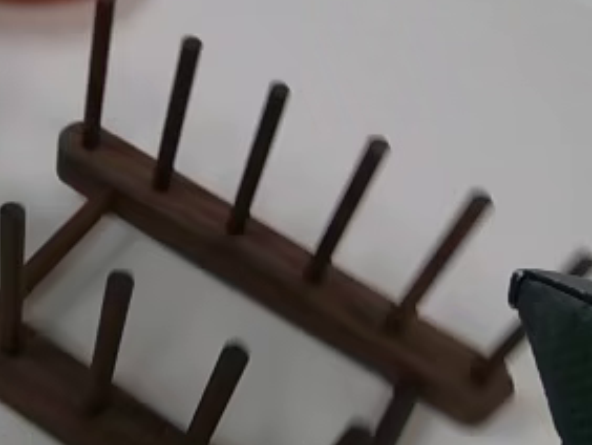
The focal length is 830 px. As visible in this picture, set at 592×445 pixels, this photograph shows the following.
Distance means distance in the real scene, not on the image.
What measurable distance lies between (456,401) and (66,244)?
0.532 feet

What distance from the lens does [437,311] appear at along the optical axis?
35.3cm

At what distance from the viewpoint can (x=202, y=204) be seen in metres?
0.345

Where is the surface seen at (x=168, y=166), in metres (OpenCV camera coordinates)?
(-0.053, -0.023, 0.341)

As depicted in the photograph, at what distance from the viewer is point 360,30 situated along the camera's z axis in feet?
1.563

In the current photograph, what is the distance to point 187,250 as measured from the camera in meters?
0.340

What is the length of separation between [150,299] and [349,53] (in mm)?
200

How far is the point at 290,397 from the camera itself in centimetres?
31.6

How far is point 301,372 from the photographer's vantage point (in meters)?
0.324

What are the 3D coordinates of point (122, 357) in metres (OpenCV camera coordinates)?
(-0.065, 0.051, 0.305)

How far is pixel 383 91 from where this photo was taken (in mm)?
443

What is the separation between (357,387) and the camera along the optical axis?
0.326 metres

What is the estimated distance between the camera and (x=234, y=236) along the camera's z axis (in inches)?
13.23

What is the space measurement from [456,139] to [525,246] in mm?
70

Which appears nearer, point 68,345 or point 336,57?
point 68,345

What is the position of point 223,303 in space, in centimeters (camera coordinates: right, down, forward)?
(-3.0, 3.3, 33.5)

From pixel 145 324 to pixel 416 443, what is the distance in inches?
4.36

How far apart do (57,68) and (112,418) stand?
0.191 m

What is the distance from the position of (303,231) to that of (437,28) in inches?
7.46

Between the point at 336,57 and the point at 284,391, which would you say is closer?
the point at 284,391
